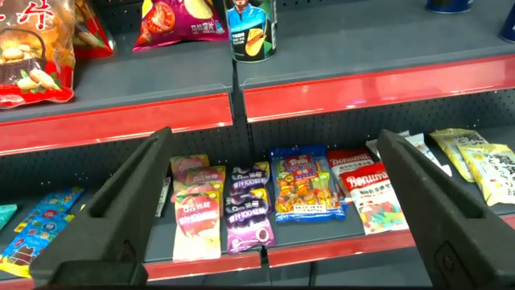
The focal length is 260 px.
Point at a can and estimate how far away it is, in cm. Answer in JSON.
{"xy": [251, 13], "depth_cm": 33.8}
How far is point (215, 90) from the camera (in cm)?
32.0
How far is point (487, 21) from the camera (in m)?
0.40
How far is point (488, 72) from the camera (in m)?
0.32
